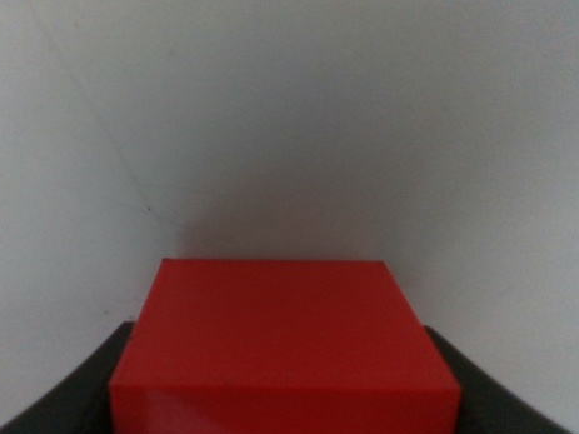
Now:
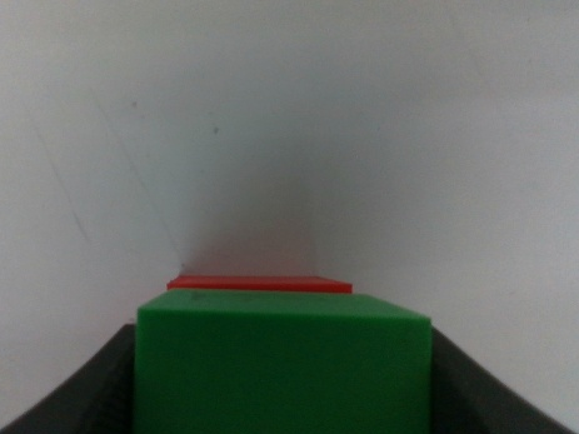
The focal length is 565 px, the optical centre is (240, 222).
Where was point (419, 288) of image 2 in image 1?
[514, 237]
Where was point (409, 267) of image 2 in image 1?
[503, 206]
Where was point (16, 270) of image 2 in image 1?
out of view
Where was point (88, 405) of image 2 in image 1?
on the gripper
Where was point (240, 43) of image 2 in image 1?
out of view
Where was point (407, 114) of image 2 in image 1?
out of view
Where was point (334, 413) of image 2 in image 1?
out of view
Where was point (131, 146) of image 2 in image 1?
[52, 16]
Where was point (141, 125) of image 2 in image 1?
out of view
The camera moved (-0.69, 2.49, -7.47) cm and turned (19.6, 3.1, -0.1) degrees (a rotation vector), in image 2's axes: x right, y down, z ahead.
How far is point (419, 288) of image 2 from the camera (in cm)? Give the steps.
In image 1: (514, 237)
Lens distortion: small
Without the rotation = (514, 237) rotated by (-19.6, -3.1, 0.1) degrees = (494, 438)
Disparity in y = 438 - 288 = 150 px
Pixels from centre = 438 - 222 = 216 px
Depth = (focal length * move down - pixels from centre * move ahead) / disparity = (565 * 2.49 - 216 * (-7.47)) / 150 = (1406.85 - (-1613.52)) / 150 = 3020.37 / 150 = 20.1 cm
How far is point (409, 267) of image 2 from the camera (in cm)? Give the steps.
In image 1: (503, 206)
Lens distortion: small
Without the rotation = (503, 206) rotated by (-19.6, -3.1, 0.1) degrees = (478, 404)
Disparity in y = 404 - 267 = 137 px
Pixels from centre = 404 - 222 = 182 px
Depth = (focal length * move down - pixels from centre * move ahead) / disparity = (565 * 2.49 - 182 * (-7.47)) / 137 = (1406.85 - (-1359.54)) / 137 = 2766.39 / 137 = 20.2 cm
